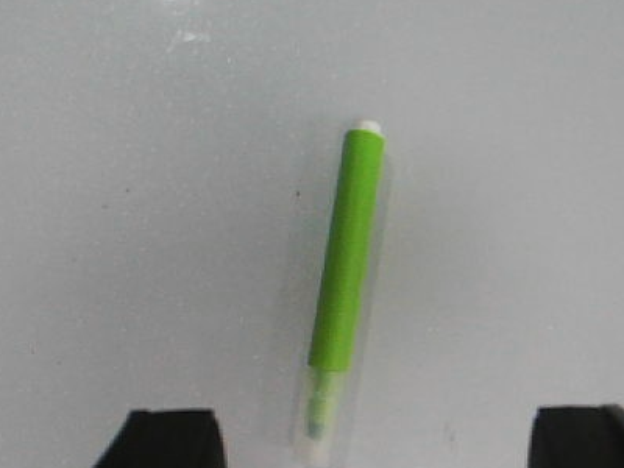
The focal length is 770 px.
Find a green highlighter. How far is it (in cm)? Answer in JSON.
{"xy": [348, 251], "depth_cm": 29.0}
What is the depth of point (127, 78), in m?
0.31
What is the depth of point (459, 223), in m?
0.30
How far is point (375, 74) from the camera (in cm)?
31.3
